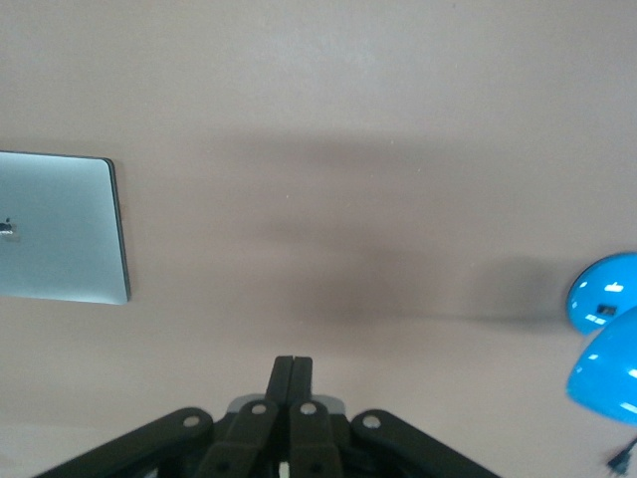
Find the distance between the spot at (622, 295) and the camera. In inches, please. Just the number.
20.2
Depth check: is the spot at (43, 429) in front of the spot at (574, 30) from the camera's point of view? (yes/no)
No
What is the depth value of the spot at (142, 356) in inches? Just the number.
23.7
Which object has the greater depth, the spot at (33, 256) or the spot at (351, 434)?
spot at (33, 256)
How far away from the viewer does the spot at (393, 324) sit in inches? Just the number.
22.2
